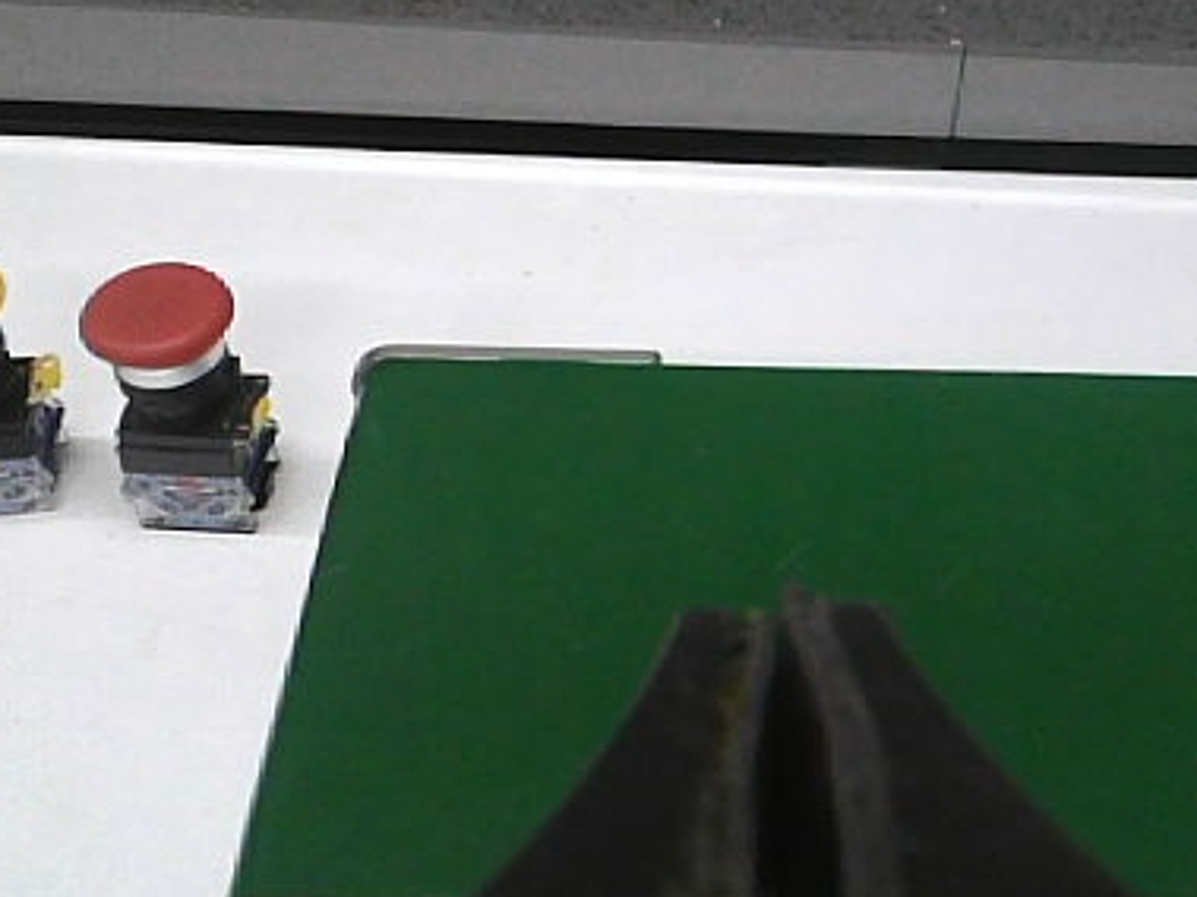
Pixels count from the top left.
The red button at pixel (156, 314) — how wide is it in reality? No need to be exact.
~4cm
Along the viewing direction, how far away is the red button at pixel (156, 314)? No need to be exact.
~41cm
